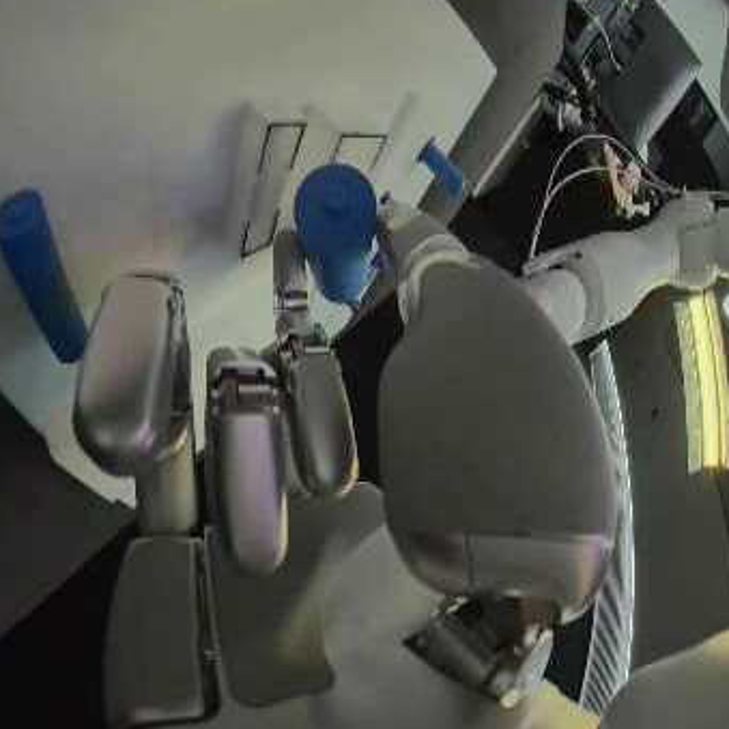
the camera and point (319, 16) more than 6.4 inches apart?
no
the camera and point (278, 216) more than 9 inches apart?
no
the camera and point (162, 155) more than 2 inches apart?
yes
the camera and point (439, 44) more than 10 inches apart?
no
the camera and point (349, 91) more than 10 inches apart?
no
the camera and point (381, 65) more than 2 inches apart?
yes
